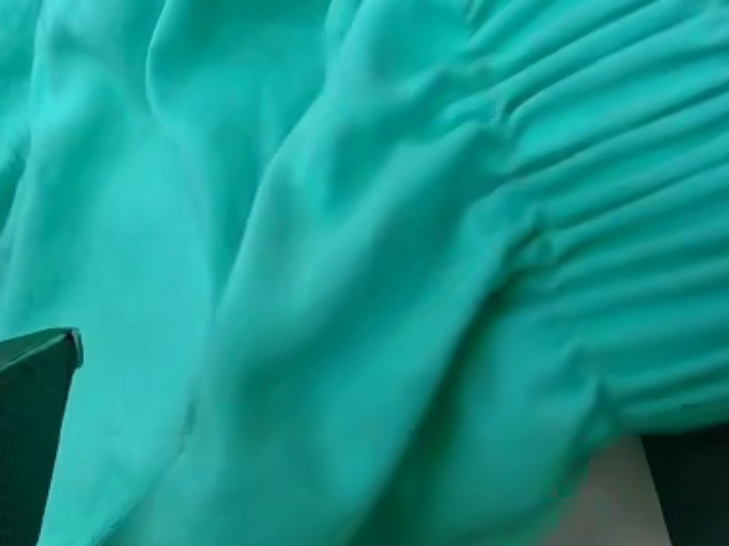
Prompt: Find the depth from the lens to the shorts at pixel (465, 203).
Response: About 7.0 centimetres.

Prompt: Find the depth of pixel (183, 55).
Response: About 10.6 centimetres.

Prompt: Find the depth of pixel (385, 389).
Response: About 7.2 centimetres.

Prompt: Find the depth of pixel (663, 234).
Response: About 6.4 centimetres.

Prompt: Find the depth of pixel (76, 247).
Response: About 16.5 centimetres.

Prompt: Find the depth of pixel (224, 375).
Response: About 7.6 centimetres.

